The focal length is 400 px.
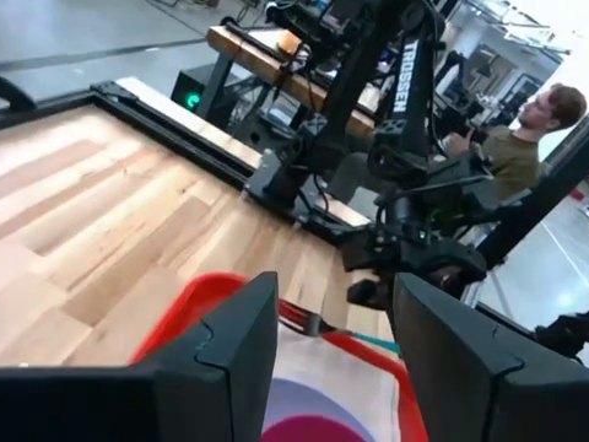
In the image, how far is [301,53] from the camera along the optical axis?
6.267ft

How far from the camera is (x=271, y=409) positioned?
388mm

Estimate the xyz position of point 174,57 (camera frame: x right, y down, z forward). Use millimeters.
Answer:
(-1157, -1585, 3876)

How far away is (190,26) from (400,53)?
489.9 cm

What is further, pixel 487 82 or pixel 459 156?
pixel 487 82

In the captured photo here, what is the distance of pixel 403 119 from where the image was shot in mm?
515

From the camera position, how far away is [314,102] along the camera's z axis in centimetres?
170.0

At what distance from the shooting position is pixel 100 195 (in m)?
0.539

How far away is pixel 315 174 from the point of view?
27.84 inches

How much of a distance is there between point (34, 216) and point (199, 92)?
6.403ft

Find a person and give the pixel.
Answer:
[524, 135]

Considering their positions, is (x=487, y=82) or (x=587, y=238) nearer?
(x=487, y=82)

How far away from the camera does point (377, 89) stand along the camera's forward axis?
2033 mm

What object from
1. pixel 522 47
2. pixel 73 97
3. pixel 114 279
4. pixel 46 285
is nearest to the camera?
pixel 46 285

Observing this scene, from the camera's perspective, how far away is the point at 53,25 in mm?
3118

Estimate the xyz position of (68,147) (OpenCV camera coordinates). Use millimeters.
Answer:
(-328, -106, 581)

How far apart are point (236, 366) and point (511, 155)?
7.414 feet
